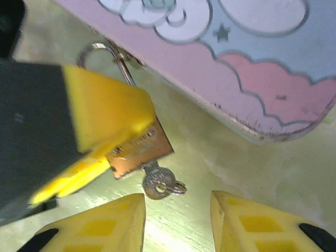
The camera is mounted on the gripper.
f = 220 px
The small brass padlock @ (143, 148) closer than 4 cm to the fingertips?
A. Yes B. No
A. Yes
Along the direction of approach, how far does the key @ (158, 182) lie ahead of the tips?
0.014 m
